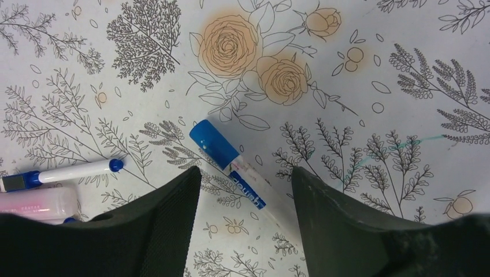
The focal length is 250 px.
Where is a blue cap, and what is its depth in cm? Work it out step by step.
Location: (211, 141)
Edge pixels: (196, 125), (231, 162)
Size in the image = sqrt((231 - 196)^2 + (162 - 125)^2) = 51 px
Real size ≈ 3.2 cm
Depth = focal length * real size / size in the image = 250 * 3.2 / 51 = 15.7 cm
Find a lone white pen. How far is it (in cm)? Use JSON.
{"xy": [249, 183], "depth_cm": 15.0}
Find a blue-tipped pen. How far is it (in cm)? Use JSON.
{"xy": [63, 172], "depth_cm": 18.7}
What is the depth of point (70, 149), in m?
0.191
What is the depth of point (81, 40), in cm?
17.9
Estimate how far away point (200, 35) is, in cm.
15.9
